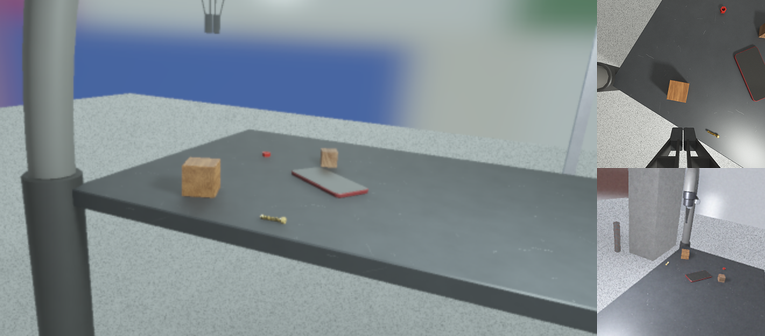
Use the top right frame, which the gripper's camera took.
For this image, determine the depth of the cube seen at x=677, y=91. Roughly is fine.
Answer: About 33 cm
how far is the bolt seen at x=713, y=134 from the cube seen at x=677, y=91 in real life
Roughly is fine.
Answer: About 17 cm
Let me check the distance from the phone seen at x=754, y=73 to the nut seen at x=724, y=8. Roughly is fine.
Answer: About 22 cm
What's the length of the vector from the surface at x=633, y=81 to the surface at x=739, y=9? Roughly is fine.
Answer: About 40 cm
If I drew a straight line from the surface at x=696, y=9 to the surface at x=601, y=92, how long would it be? Roughly is fine.
Answer: About 99 cm
Which of the two, the nut seen at x=724, y=8 or the surface at x=636, y=1, is further from the camera?
Answer: The surface at x=636, y=1
what's the real distance the surface at x=636, y=1 to the surface at x=732, y=93
Roughly is fine.
Answer: About 110 cm
